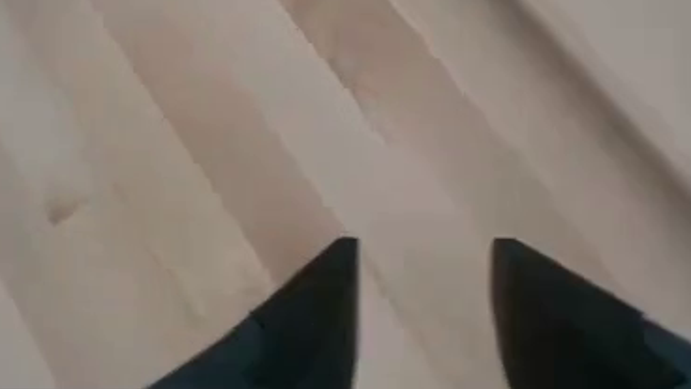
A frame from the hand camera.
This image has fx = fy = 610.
Query: How far away does point (325, 335) sit from the point where this was shot? Answer in a sentence.
Result: The z-distance from the camera to point (325, 335) is 7 cm.
Query: Which one is closer to the lens, point (23, 346) or point (637, 185), in this image? Answer in a sentence.
Result: Of point (637, 185) and point (23, 346), the one nearer the lens is point (637, 185).
Query: how far between point (637, 185) and point (325, 335)
Answer in a sentence.
Result: Point (325, 335) lies at a distance from point (637, 185) of about 26 cm.
Query: Estimate depth: point (305, 327). Answer in a sentence.
Result: The distance from the camera to point (305, 327) comes out to 7 cm.
Query: In this image, which is closer: point (611, 40) or point (132, 194)? Answer in a sentence.
Result: For point (611, 40) versus point (132, 194), closer to the camera is point (611, 40).
Query: How far off is point (436, 15) from whoever took this picture? Answer in a sentence.
Result: Point (436, 15) sits 32 cm from the camera.
